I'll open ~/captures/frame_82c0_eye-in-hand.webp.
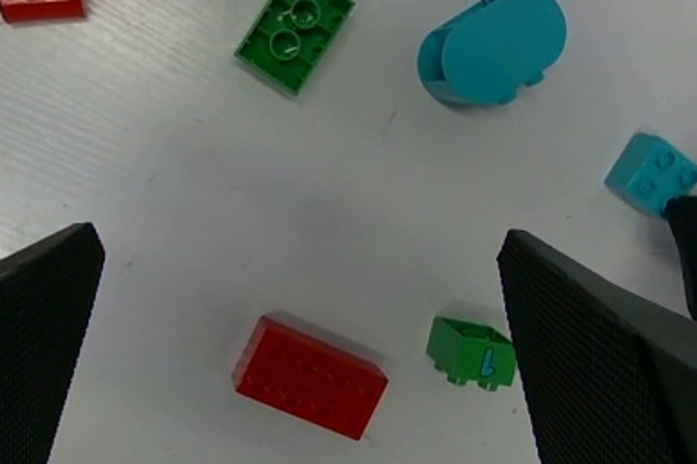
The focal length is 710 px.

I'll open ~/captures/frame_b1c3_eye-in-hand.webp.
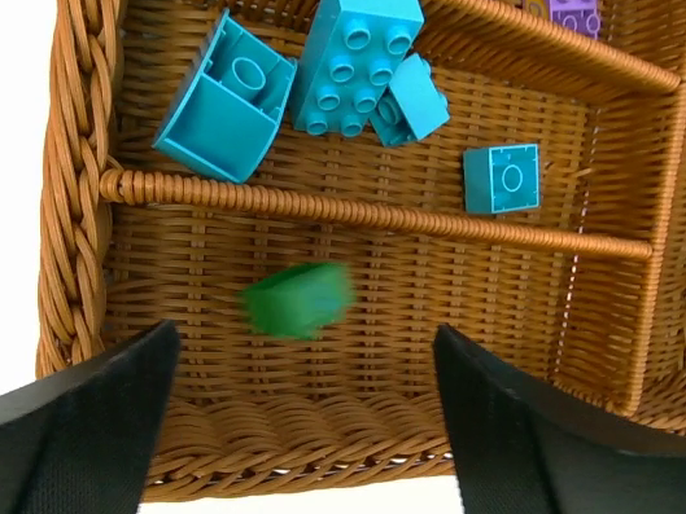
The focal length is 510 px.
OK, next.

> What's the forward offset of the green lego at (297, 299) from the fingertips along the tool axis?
0.034 m
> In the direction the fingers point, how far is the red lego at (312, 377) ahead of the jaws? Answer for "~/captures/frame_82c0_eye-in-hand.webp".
0.042 m
